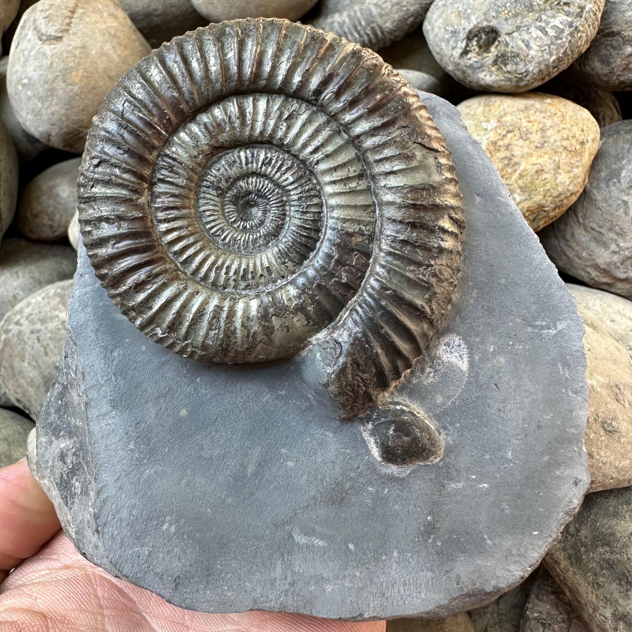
Question: Let's figure out how wide the beach pebble at (535, 148) is.
Answer: About 3.1 cm.

Question: Let's figure out how wide the spiral fossil shell is.
Answer: About 7.4 cm.

Question: the grey pebble at (49, 202) or the spiral fossil shell nearer to camera
Answer: The spiral fossil shell.

Question: How far do you reckon the grey pebble at (49, 202) is from the spiral fossil shell at (274, 202)?
Answer: About 9.9 cm.

